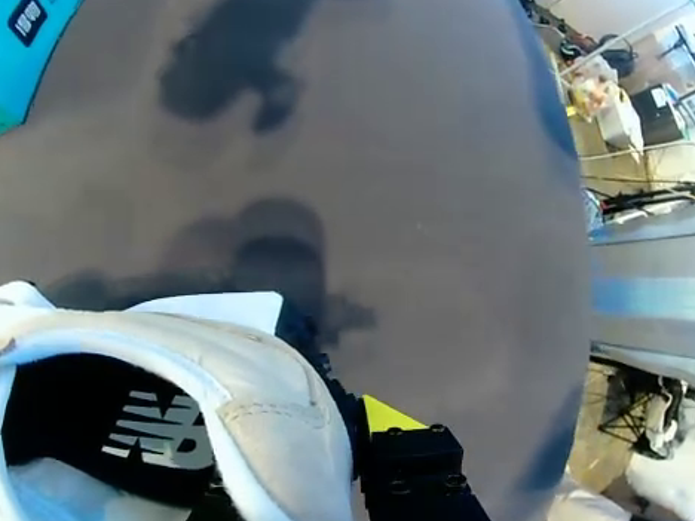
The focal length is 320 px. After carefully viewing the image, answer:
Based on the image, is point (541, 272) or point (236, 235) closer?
point (236, 235)

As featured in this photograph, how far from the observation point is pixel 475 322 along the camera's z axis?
255mm

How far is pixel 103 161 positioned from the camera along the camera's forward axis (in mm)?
193

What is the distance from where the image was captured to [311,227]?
229 mm

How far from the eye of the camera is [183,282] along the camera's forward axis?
0.674 ft

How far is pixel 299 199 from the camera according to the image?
228 mm

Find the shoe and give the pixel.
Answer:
[15,345]

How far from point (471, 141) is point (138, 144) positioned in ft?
0.958

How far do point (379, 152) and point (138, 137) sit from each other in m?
0.200

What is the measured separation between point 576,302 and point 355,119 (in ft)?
1.008

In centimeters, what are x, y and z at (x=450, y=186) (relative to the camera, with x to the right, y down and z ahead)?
(8.9, -6.5, 25.7)

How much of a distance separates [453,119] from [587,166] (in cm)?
172.6

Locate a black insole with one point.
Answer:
(141, 426)

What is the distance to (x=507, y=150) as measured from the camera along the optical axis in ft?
0.905

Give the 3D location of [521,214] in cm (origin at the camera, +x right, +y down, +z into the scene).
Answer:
(17.2, -4.7, 27.4)

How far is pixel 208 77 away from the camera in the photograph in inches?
8.52

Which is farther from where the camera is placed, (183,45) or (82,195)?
(183,45)

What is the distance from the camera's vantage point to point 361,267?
23.5 centimetres

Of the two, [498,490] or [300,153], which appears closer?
[300,153]
